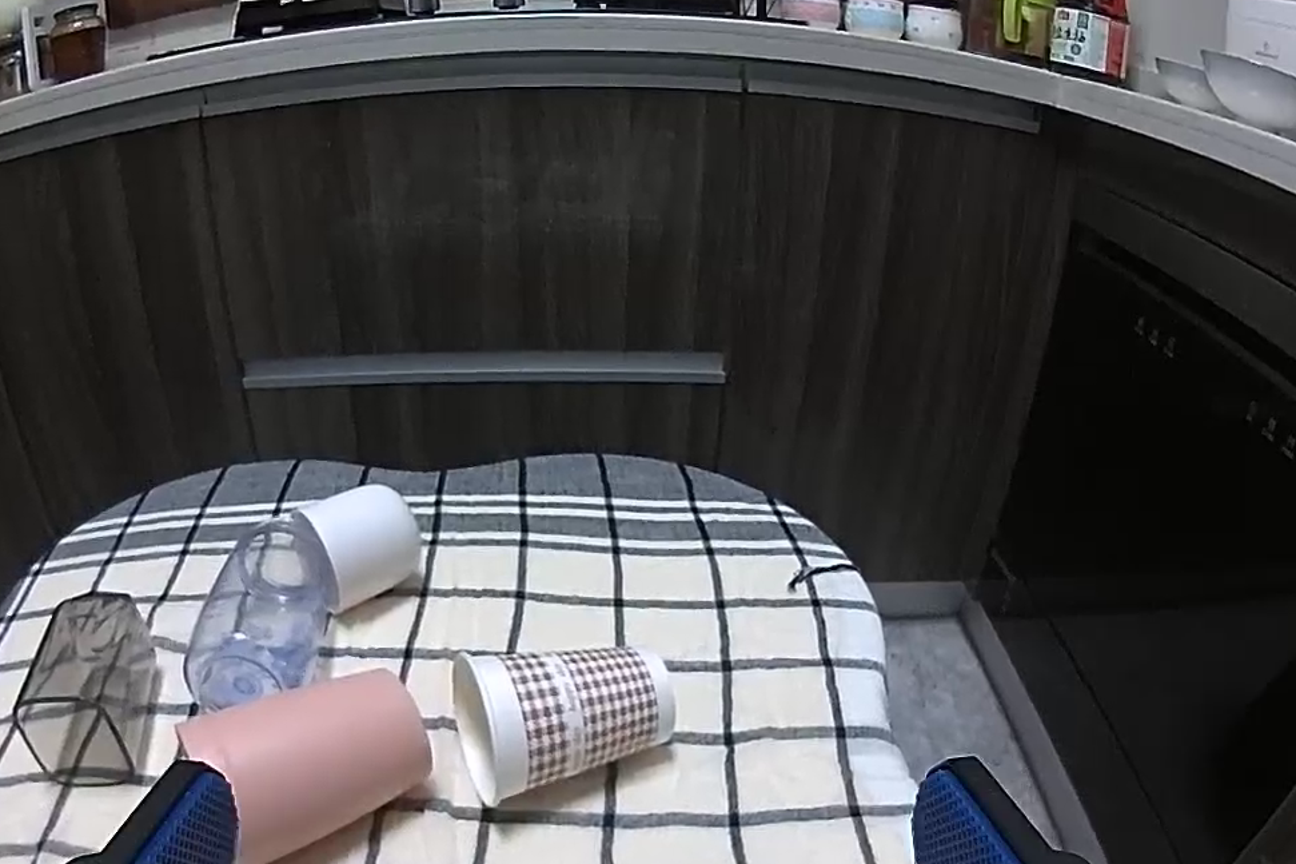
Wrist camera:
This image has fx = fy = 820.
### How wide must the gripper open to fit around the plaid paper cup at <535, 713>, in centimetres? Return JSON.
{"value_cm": 5.6}

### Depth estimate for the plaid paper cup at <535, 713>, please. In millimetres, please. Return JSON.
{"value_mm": 345}

